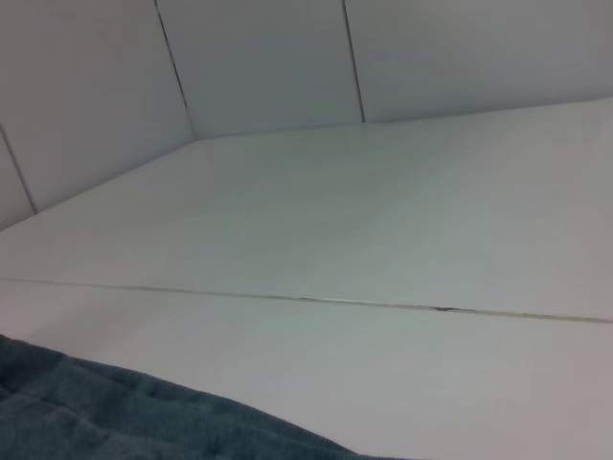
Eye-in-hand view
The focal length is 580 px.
In this photo, of the spot at pixel (x=200, y=348) and the spot at pixel (x=401, y=202), the more distant one is the spot at pixel (x=401, y=202).
In this photo, of the spot at pixel (x=496, y=356) and the spot at pixel (x=104, y=208), the more distant one is the spot at pixel (x=104, y=208).
In this photo, of the spot at pixel (x=69, y=193) and the spot at pixel (x=488, y=341), the more distant one is the spot at pixel (x=69, y=193).
